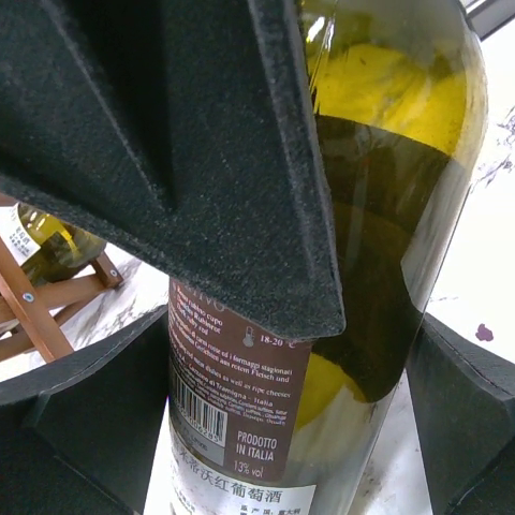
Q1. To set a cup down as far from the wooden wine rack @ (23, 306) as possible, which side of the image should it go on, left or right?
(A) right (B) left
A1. A

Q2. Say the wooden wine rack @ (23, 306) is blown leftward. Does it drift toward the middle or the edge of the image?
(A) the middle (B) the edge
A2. B

